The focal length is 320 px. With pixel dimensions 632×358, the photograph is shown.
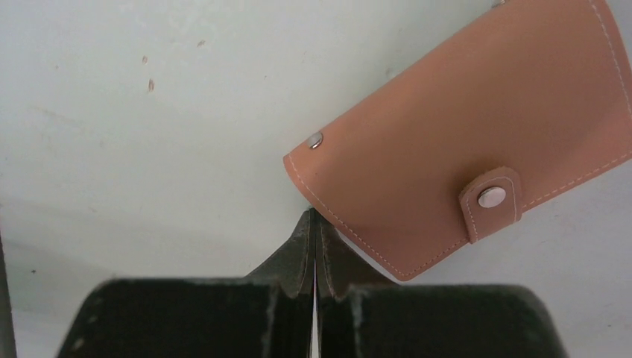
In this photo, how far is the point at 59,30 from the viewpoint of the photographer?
0.340 feet

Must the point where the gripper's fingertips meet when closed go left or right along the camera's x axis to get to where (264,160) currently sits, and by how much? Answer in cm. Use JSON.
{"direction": "left", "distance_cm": 2.1}

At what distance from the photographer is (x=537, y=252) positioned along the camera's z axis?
0.557ft

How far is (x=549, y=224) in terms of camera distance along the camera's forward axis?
159 millimetres

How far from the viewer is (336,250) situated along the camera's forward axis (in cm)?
9.4

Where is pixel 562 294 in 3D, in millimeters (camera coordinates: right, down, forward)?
(146, 69, 191)

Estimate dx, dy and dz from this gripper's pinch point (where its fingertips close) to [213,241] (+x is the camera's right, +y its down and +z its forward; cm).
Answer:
(-5.0, 1.4, 0.9)

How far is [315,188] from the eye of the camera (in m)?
0.113

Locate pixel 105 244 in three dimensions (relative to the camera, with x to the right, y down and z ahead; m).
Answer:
(-0.106, 0.032, 0.158)

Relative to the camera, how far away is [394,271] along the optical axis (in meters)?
0.136

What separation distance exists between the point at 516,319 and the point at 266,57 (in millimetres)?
104

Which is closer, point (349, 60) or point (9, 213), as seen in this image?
point (349, 60)

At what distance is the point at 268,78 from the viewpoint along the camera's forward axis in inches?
4.51

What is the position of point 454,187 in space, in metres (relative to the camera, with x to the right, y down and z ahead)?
(0.048, 0.003, 0.115)

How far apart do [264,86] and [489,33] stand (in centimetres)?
7.3

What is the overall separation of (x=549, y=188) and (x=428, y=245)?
0.049 metres

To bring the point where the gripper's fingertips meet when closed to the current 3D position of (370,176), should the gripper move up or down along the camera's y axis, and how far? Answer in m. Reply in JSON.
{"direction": "up", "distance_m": 0.018}

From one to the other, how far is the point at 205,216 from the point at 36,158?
0.070 m

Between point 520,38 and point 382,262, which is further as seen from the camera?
point 382,262

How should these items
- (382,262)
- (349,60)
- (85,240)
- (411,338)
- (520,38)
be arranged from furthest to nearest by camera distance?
(85,240) > (382,262) > (349,60) > (520,38) > (411,338)

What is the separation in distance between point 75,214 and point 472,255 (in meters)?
0.196

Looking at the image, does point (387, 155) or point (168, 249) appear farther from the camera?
point (168, 249)

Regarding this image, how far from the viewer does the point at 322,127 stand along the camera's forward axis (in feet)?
0.385

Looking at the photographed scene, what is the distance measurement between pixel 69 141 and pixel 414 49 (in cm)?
13.6

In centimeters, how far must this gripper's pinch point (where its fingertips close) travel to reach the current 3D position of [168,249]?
7.7

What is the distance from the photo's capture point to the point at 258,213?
149 millimetres

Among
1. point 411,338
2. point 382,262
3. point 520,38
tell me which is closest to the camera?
point 411,338
